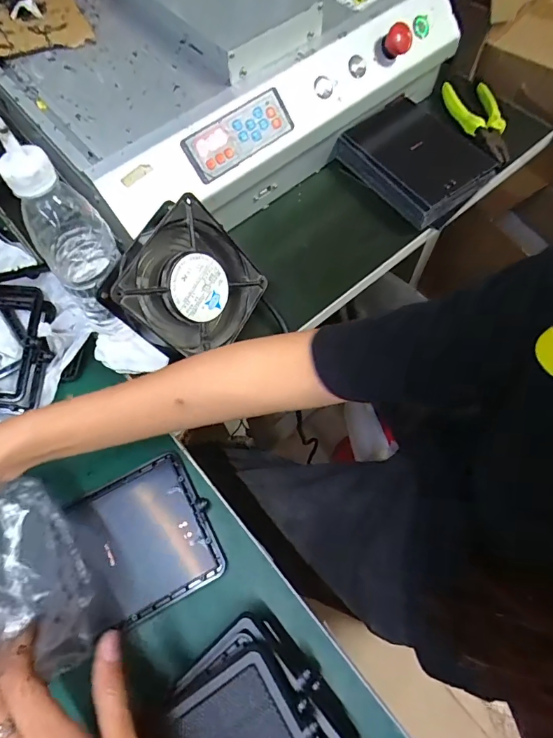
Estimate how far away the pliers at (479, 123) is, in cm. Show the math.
Edges: (444, 82), (509, 160)
Real size across the view ≈ 12.2 cm
Apparent size = √((509 − 444)² + (160 − 82)²) = 102 px
Focal length ≈ 430 px
Depth = focal length × real size / apparent size = 430 × 12.2 / 102 = 51.4 cm
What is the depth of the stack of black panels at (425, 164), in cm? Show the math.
Edges: (373, 115), (459, 207)
Real size across the view ≈ 14.8 cm
Apparent size = √((459 − 373)² + (207 − 115)²) = 126 px
Depth = focal length × real size / apparent size = 430 × 14.8 / 126 = 50.5 cm
